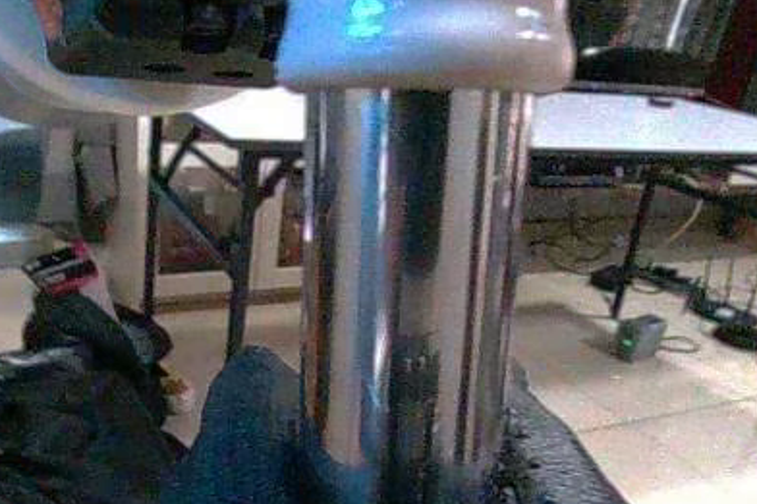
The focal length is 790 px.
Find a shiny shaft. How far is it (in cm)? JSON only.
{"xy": [435, 364], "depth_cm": 6.2}
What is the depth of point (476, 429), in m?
0.065
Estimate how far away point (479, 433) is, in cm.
6.5
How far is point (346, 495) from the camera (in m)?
0.066
